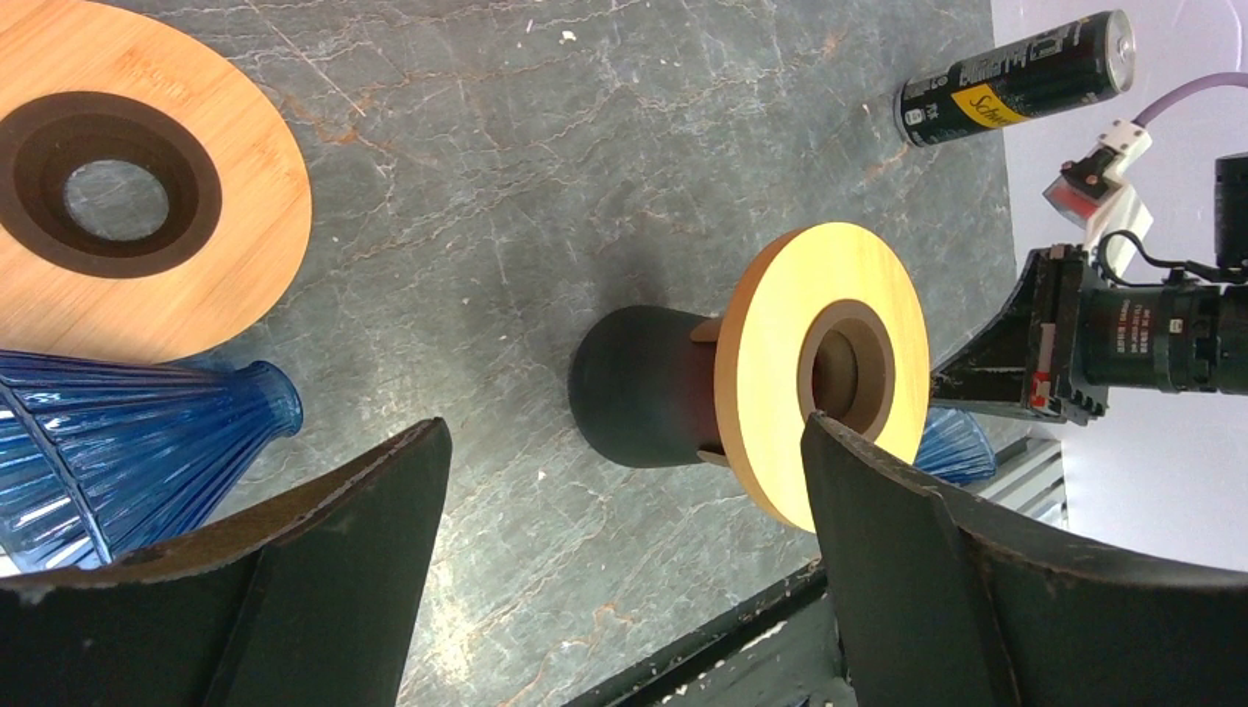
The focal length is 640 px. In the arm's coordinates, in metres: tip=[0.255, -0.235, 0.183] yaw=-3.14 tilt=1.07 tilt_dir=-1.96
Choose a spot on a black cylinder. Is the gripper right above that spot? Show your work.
Black cylinder: at (643, 371)
Spot straight below the gripper: (411, 416)
Offset right in the picture ≈ 0.091 m
Offset up in the picture ≈ 0.021 m
Picture right, in the arm's axes = (cos(yaw), sin(yaw)) = (cos(-3.14), sin(-3.14)) = (-1.000, -0.002)
Picture up, in the arm's axes = (-sin(yaw), cos(yaw)) = (0.002, -1.000)
Move = offset right × picture right + offset up × picture up = 0.091 × (-1.000, -0.002) + 0.021 × (0.002, -1.000) = (-0.091, -0.021) m
Goal = tip + move = (0.255, -0.235) + (-0.091, -0.021) = (0.164, -0.256) m
Length of the move = √((-0.091)² + (-0.021)²) = 0.093 m
Lined up (within 0.02 m)? 0.093 ≥ 0.02, so no
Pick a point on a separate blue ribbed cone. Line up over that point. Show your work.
Separate blue ribbed cone: at (131, 441)
Spot straight below the gripper: (411, 416)
Offset right in the picture ≈ -0.099 m
Offset up in the picture ≈ -0.005 m
Picture right, in the arm's axes = (cos(yaw), sin(yaw)) = (cos(-3.14), sin(-3.14)) = (-1.000, -0.002)
Picture up, in the arm's axes = (-sin(yaw), cos(yaw)) = (0.002, -1.000)
Move = offset right × picture right + offset up × picture up = -0.099 × (-1.000, -0.002) + (-0.005) × (0.002, -1.000) = (0.099, 0.005) m
Goal = tip + move = (0.255, -0.235) + (0.099, 0.005) = (0.354, -0.230) m
Length of the move = √(0.099² + 0.005²) = 0.099 m
Already lined up (within 0.02 m)? 0.099 ≥ 0.02, so no
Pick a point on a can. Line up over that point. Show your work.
Can: at (1063, 69)
Spot straight below the gripper: (411, 416)
Offset right in the picture ≈ 0.381 m
Offset up in the picture ≈ 0.225 m
Picture right, in the arm's axes = (cos(yaw), sin(yaw)) = (cos(-3.14), sin(-3.14)) = (-1.000, -0.002)
Picture up, in the arm's axes = (-sin(yaw), cos(yaw)) = (0.002, -1.000)
Move = offset right × picture right + offset up × picture up = 0.381 × (-1.000, -0.002) + 0.225 × (0.002, -1.000) = (-0.381, -0.226) m
Goal = tip + move = (0.255, -0.235) + (-0.381, -0.226) = (-0.126, -0.461) m
Length of the move = √((-0.381)² + (-0.226)²) = 0.443 m
Already lined up (within 0.02 m)? 0.443 ≥ 0.02, so no
